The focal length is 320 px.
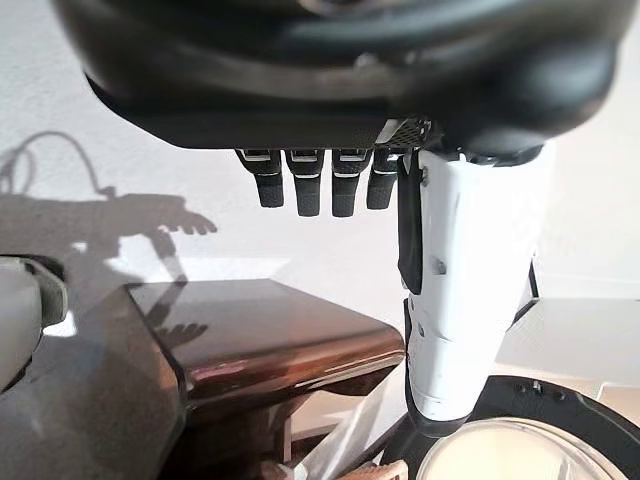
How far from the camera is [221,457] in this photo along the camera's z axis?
1.025 feet

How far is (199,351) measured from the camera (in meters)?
0.282

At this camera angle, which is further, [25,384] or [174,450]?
[25,384]

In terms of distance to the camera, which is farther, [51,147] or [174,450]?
[51,147]

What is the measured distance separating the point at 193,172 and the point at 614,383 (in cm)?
119.6

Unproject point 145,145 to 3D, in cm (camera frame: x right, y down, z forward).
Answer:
(-32.5, -15.9, 57.4)

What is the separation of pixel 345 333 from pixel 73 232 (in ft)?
1.471

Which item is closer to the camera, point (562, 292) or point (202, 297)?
point (202, 297)

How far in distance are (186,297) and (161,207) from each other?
20.1 centimetres

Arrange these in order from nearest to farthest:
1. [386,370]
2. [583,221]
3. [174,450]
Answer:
[174,450], [386,370], [583,221]

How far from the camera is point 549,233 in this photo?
155.5 centimetres

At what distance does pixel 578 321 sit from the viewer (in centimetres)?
131.3

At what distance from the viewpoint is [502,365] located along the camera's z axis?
1082 millimetres

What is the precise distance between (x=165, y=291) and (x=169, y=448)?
0.905ft

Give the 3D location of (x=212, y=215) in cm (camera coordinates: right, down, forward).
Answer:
(-22.9, -3.9, 63.6)

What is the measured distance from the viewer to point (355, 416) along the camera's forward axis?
0.788 m

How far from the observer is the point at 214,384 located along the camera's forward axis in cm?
25.2

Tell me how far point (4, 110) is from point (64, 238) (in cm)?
20.0

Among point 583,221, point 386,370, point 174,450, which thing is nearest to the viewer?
point 174,450

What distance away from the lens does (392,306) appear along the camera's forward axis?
0.930 m

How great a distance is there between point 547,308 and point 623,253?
0.386 metres

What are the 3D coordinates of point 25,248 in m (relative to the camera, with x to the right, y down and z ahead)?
(-0.434, 0.019, 0.461)

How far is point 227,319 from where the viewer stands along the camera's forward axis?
1.253 ft
